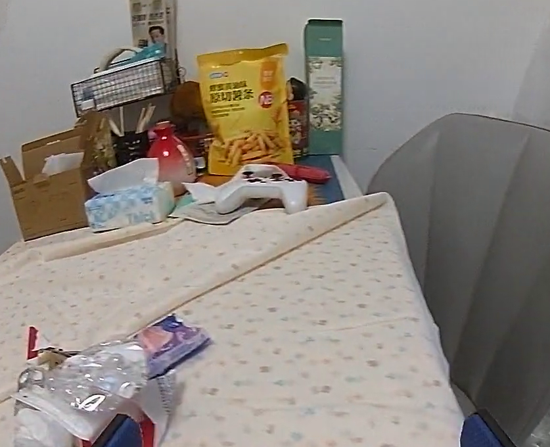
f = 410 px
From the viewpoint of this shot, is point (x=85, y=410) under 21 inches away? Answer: Yep.
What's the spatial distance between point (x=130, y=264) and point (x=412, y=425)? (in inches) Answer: 16.5 inches.
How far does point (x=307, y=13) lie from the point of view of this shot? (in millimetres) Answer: 967 millimetres.
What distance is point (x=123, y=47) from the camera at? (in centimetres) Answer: 97.8 centimetres.
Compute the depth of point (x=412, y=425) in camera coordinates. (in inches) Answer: 9.6 inches.
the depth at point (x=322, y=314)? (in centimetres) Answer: 38.5 centimetres.
